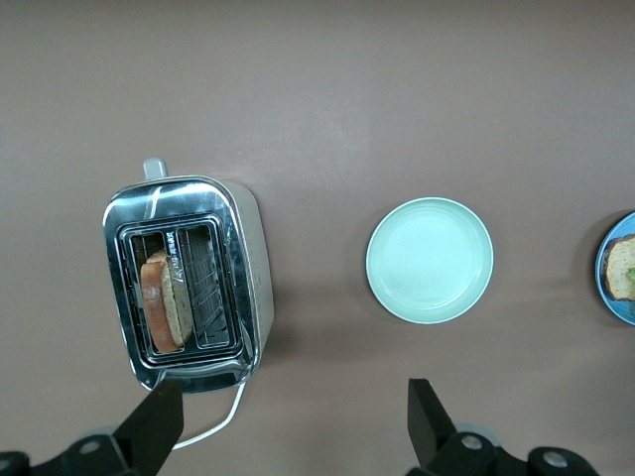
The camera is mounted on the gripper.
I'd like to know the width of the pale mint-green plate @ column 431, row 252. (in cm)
Approximately 19.6 centimeters

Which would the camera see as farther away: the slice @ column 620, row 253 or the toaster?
The slice

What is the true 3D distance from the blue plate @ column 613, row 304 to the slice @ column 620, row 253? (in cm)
Approximately 8.4 centimeters

